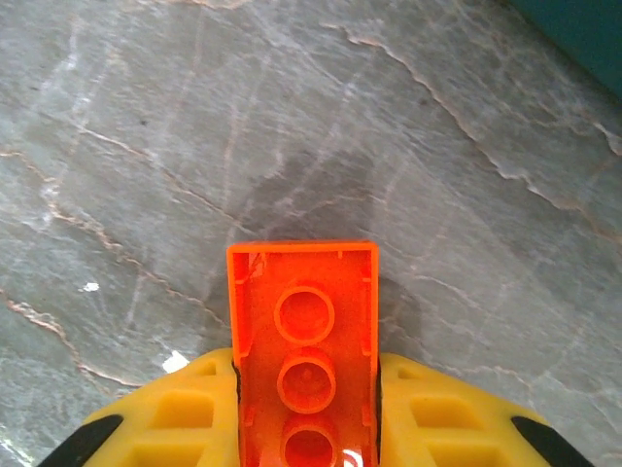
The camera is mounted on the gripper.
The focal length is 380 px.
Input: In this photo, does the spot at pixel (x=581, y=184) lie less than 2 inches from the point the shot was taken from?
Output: No.
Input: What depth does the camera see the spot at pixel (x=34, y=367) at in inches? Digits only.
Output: 3.8
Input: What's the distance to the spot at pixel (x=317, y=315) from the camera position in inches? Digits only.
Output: 3.2
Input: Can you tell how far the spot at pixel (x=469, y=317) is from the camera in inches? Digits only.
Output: 3.8
